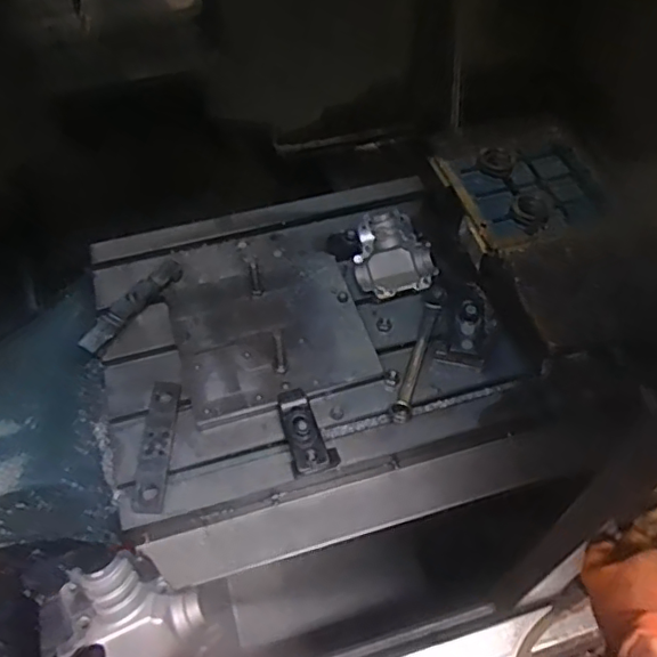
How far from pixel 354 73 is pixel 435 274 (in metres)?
1.000

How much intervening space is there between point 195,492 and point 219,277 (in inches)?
15.43

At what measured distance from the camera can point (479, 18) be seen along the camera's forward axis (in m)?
1.766

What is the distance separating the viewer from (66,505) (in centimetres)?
100.1

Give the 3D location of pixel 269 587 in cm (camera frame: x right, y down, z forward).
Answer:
(-9.9, 43.4, 107.2)

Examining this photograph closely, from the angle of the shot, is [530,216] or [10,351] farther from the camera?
[10,351]

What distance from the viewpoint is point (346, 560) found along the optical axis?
3.578 feet

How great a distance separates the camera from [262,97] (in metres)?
1.737

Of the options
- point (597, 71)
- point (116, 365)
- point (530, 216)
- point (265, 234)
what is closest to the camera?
point (530, 216)

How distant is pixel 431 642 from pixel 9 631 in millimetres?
916

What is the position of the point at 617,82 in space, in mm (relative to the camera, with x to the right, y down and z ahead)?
(758, -646, 1668)

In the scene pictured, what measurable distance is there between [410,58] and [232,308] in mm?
1176

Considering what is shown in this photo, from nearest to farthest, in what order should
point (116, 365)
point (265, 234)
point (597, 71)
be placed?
point (116, 365), point (265, 234), point (597, 71)

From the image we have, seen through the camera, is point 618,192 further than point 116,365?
Yes

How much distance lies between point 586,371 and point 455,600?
0.427 m

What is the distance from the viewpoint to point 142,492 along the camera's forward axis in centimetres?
89.7

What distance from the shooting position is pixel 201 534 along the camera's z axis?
0.956 meters

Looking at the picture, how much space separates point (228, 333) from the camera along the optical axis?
103.8 cm

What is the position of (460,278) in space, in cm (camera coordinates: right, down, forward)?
(23.7, -9.0, 114.6)

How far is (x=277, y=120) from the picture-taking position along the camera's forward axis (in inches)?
71.10

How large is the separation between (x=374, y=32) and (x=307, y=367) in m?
1.219

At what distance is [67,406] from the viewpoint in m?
1.118

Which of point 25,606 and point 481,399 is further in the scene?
point 25,606
